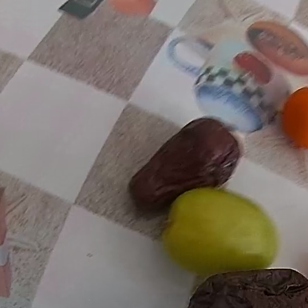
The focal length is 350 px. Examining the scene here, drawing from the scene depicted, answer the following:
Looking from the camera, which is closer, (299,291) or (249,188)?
(299,291)

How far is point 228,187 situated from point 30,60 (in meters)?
0.136

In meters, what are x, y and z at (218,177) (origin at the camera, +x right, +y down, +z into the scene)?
(0.030, 0.011, 0.162)

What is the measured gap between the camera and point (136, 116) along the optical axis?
191 mm

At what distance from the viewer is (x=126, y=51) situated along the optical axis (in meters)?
0.207

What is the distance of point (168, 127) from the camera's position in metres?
0.192

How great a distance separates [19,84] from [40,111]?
0.023 meters

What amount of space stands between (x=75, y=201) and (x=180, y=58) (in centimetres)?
10.6

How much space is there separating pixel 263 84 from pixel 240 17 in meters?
0.059

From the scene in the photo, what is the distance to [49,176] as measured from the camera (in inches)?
6.69

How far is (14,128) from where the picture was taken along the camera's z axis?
177 mm

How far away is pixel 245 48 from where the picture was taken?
0.736 feet

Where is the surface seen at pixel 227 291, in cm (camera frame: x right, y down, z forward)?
(2.4, 4.6, 10.9)

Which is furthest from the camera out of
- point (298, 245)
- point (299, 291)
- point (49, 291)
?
point (298, 245)

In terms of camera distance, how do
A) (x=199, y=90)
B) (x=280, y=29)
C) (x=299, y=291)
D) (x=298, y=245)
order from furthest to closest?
1. (x=280, y=29)
2. (x=199, y=90)
3. (x=298, y=245)
4. (x=299, y=291)

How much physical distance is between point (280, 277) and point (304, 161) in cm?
10.0

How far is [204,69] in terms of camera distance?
0.212 meters

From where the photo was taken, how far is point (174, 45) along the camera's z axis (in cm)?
21.4

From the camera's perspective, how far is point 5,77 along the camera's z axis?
0.616ft

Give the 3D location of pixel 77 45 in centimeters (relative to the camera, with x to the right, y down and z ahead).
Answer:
(-4.8, -6.6, 20.3)

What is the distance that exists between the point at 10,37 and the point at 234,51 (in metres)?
0.142

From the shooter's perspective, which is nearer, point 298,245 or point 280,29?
point 298,245
